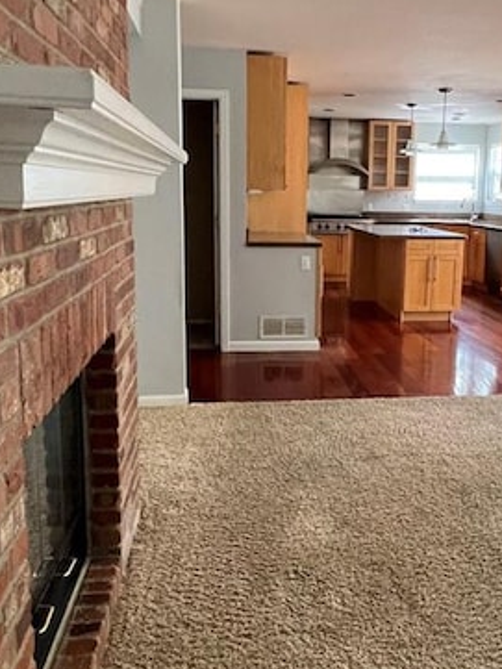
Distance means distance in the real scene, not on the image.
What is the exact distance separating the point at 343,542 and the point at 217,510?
1.79 ft

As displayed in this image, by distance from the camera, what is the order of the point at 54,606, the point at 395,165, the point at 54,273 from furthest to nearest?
the point at 395,165
the point at 54,606
the point at 54,273

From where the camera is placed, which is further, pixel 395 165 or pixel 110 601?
pixel 395 165

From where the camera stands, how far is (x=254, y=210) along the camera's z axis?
5.74 meters

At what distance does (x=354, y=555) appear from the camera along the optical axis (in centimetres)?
223

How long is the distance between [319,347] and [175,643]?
356 cm

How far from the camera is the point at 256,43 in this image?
4.41m

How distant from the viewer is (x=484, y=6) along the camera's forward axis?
331 cm

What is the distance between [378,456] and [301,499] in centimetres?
58

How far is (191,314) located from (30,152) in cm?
505

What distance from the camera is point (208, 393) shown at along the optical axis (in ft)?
13.5

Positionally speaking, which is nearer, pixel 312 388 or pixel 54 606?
pixel 54 606

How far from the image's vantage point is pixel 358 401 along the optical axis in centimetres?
381

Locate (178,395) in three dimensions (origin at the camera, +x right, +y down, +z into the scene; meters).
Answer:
(-0.41, 0.36, 3.82)

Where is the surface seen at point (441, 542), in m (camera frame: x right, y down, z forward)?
(0.74, 0.78, 2.29)

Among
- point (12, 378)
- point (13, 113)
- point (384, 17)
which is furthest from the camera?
point (384, 17)

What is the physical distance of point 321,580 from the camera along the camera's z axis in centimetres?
210

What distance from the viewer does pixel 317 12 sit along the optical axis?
3.58 metres

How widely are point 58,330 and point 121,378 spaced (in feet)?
2.54

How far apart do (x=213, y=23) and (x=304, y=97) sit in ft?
6.49

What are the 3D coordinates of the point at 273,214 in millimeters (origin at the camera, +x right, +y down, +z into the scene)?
(246, -1158, 5722)

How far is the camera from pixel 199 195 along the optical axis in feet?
18.4

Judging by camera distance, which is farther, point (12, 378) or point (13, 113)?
point (12, 378)
